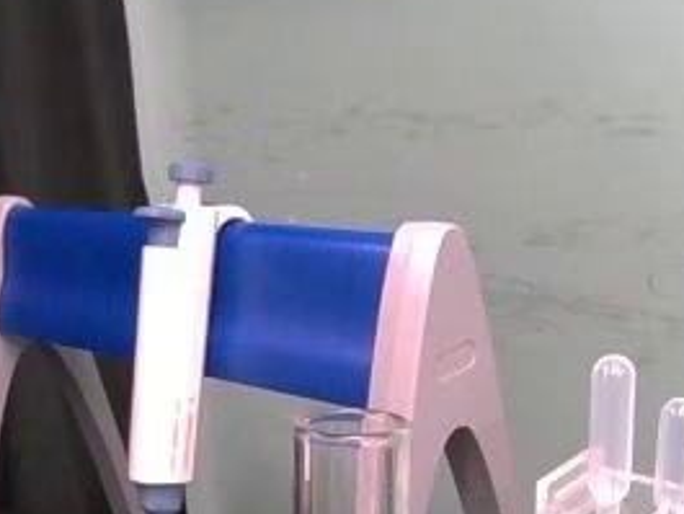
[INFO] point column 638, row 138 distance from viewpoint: 73.7 cm
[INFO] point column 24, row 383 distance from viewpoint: 95.7 cm
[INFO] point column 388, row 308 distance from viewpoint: 38.0 cm
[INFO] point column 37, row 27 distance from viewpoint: 90.1 cm
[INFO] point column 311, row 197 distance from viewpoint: 91.5 cm
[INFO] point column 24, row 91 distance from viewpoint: 90.1 cm
